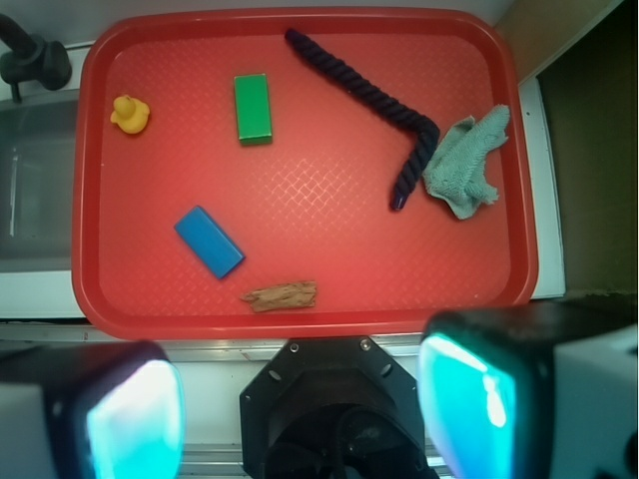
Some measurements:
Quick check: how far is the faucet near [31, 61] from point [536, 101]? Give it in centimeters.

It's about 50 centimeters.

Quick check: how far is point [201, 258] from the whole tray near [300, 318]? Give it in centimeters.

It's about 10 centimeters.

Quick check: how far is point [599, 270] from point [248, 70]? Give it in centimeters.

It's about 37 centimeters.

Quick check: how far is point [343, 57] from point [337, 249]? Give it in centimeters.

It's about 19 centimeters.

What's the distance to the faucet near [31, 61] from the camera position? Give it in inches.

It's roughly 11 inches from the lens.

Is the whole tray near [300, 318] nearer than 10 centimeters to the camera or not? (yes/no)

No

